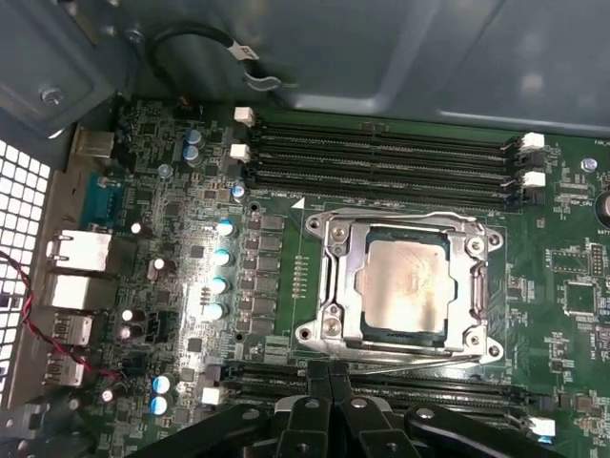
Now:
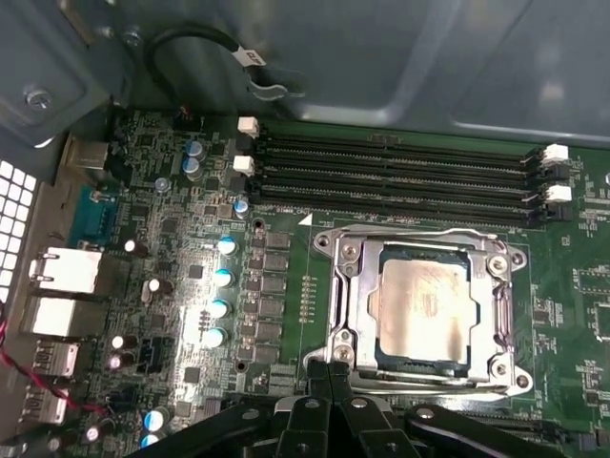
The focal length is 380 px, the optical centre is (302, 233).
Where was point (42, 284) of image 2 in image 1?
[58, 263]
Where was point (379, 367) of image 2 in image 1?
[364, 338]
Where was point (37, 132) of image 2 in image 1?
[50, 124]
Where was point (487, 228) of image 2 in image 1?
[467, 211]
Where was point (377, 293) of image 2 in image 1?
[364, 271]
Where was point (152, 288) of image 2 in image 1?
[158, 267]
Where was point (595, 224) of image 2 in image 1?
[568, 208]
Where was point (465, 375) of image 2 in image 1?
[442, 345]
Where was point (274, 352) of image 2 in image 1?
[268, 324]
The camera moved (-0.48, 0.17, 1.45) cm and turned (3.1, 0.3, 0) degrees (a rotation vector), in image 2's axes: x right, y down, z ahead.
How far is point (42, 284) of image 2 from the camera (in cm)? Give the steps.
In image 1: (58, 263)
Lens distortion: small
With the camera's turn undone = (58, 263) rotated by (-3.1, -0.3, 0) degrees = (54, 284)
Shift in x = 54 - 42 = 12 px
Pixels from centre = 54 - 302 = -248 px
Depth = (focal length * move right - pixels from centre * move ahead) / shift = (380 * (-0.48) - (-248) * 1.45) / 12 = (-182.4 - (-359.6)) / 12 = 177.2 / 12 = 14.8 cm
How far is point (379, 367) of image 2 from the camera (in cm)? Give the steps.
In image 1: (364, 338)
Lens distortion: small
With the camera's turn undone = (364, 338) rotated by (-3.1, -0.3, 0) degrees = (363, 360)
Shift in x = 363 - 379 = -16 px
Pixels from centre = 363 - 302 = 61 px
Depth = (focal length * move right - pixels from centre * move ahead) / shift = (380 * (-0.48) - 61 * 1.45) / (-16) = (-182.4 - 88.45) / (-16) = -270.85 / (-16) = 16.9 cm
